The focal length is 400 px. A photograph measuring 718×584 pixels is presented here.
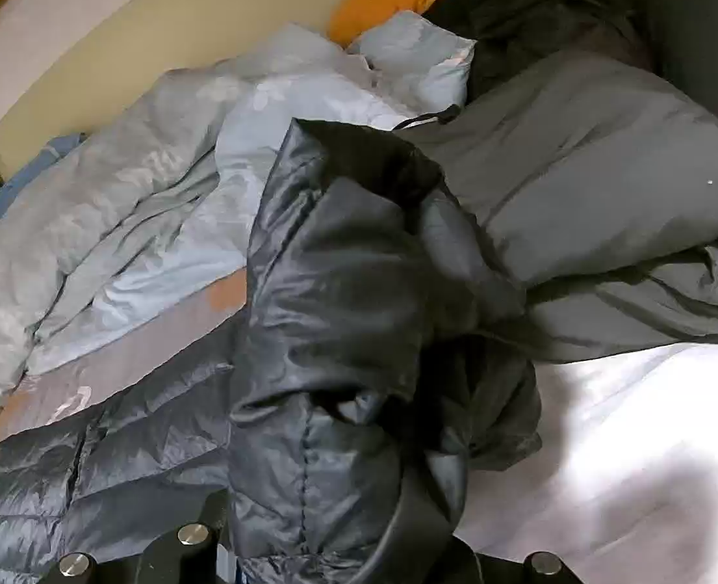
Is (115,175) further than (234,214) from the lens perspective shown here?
Yes

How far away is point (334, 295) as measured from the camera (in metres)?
0.071

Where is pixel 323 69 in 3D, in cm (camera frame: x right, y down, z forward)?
(-3.8, -30.3, 48.4)

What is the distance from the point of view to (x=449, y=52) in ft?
1.806

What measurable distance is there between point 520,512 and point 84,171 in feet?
2.767

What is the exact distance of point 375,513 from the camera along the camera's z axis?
0.194 ft

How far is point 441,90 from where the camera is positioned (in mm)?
474

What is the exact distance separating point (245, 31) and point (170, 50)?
185 millimetres

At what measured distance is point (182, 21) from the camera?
2.425 feet

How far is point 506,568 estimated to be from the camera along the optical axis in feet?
0.222

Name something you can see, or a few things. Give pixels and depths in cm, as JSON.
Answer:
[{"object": "grey coat", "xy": [602, 196], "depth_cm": 16.6}]

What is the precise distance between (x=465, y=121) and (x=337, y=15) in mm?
720

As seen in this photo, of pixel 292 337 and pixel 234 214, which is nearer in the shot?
pixel 292 337

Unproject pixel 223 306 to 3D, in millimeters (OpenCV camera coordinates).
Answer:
(-146, 14, 419)

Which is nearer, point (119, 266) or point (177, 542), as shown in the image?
point (177, 542)

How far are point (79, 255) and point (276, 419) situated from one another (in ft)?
2.226

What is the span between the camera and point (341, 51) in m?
0.618

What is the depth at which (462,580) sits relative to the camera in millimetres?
60
